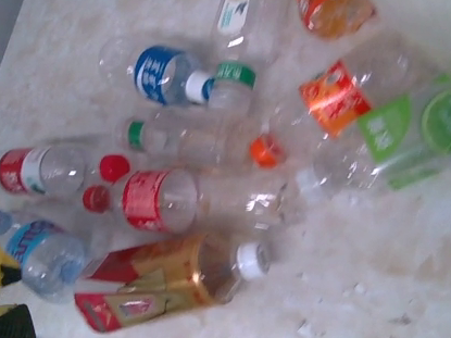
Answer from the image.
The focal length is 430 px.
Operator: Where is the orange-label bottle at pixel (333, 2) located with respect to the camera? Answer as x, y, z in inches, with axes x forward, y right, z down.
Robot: [14.5, 3.2, -5.5]
